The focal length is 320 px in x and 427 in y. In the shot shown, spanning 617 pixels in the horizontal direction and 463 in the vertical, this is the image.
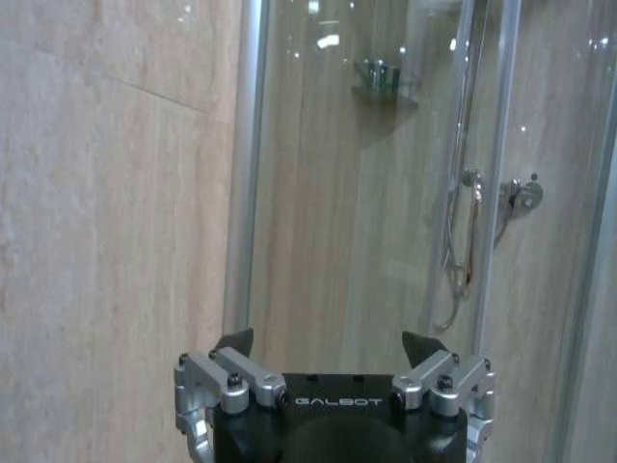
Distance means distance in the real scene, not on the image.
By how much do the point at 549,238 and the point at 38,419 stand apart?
1.449m

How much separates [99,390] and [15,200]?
9.74 inches

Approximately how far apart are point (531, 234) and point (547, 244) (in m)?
0.054

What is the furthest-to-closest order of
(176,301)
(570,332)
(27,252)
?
(570,332)
(176,301)
(27,252)

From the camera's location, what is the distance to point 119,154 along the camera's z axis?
0.493 meters

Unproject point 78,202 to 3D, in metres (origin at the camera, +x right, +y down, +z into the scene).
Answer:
(-0.340, -0.034, 0.452)

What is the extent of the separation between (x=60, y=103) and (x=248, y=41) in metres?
0.387

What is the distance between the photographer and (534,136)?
115.3cm

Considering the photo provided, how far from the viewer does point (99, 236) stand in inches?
18.90

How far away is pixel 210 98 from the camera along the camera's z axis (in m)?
0.630

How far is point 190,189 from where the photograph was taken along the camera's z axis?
61.1cm

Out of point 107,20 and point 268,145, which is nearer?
point 107,20

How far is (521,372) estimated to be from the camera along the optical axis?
3.935 ft

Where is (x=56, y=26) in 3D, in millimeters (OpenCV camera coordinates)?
(-338, -203, 412)

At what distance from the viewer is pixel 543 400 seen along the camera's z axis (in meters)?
1.149

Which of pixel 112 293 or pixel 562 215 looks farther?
pixel 562 215

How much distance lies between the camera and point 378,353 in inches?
26.44

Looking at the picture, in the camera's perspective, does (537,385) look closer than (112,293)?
No

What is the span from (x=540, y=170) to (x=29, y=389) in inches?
57.34

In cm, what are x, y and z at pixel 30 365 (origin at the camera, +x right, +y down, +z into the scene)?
(-38.3, 13.3, 42.3)

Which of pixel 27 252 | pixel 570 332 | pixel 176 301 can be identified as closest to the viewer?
pixel 27 252

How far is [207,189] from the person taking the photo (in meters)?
0.647

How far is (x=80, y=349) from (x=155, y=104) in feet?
1.030
